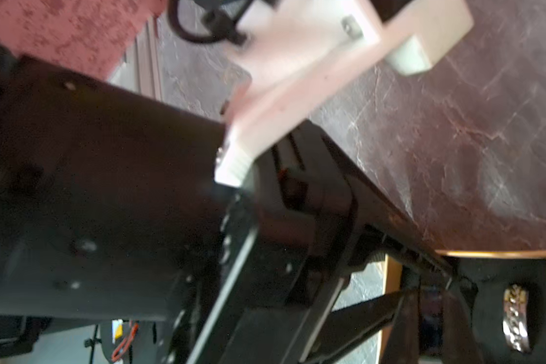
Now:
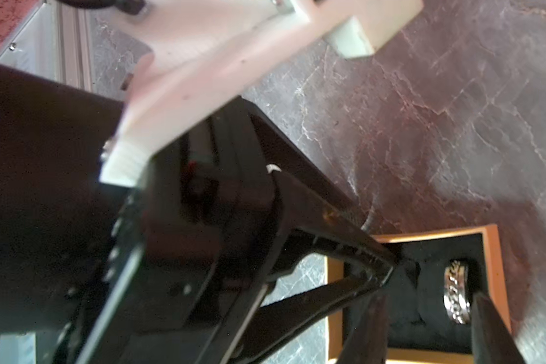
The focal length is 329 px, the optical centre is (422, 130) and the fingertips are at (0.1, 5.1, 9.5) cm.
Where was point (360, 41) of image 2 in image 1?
[420, 57]
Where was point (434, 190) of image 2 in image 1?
[494, 215]
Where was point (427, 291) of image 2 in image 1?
[484, 313]
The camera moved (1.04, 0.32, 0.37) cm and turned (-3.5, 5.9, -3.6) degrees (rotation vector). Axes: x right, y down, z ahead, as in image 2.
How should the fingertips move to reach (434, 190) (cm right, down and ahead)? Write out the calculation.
Match in image 1: (494, 215)
Lens distortion: small
Corrected for the turn = (494, 215) rotated by (3.5, -5.9, 3.6) degrees = (454, 196)
Parallax in x = 454 - 434 = 20 px
Pixels from centre = 454 - 422 = 32 px
Depth = (focal length * move right - pixels from centre * move ahead) / parallax = (329 * 1.04 - 32 * 0.37) / 20 = (342.16 - 11.84) / 20 = 330.32 / 20 = 16.5 cm
Right of the camera: about 0.6 cm
Down from the camera: about 2.8 cm
From the fingertips = (right, down, depth) - fingertips = (0.6, 2.8, 16.5) - (0.1, 5.1, 9.5) = (0.5, -2.3, 7.0) cm
If I closed now, would that point be between the fingertips? no
